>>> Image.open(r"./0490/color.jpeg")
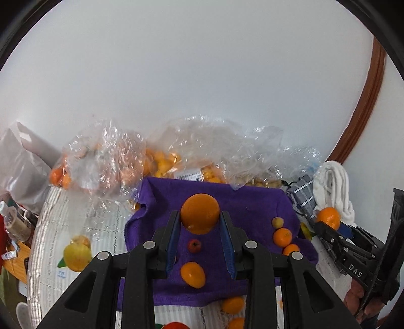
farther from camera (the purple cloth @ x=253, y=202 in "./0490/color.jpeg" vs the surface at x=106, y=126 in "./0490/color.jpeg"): the purple cloth @ x=253, y=202 in "./0490/color.jpeg"
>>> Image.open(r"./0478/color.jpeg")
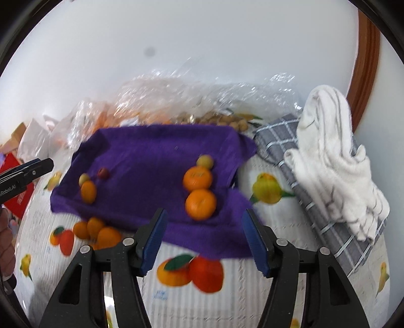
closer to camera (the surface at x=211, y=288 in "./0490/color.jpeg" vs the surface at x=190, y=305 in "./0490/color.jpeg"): the surface at x=190, y=305 in "./0490/color.jpeg"
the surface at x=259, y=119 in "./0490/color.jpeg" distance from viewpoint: 36.2 cm
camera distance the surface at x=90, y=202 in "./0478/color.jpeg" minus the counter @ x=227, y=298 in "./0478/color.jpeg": 7.1 cm
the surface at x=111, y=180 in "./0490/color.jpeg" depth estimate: 24.5 cm
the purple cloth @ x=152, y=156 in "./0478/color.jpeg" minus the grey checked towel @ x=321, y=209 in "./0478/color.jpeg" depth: 11.4 cm
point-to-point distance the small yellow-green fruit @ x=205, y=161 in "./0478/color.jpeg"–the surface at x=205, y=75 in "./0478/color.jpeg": 18.2 cm
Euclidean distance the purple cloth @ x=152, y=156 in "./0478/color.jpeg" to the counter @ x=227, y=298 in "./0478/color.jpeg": 26.7 cm
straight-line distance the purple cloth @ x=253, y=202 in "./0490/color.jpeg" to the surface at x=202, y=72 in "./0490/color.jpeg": 30.4 cm
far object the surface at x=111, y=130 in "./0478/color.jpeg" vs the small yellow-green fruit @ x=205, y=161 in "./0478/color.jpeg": the surface at x=111, y=130 in "./0478/color.jpeg"
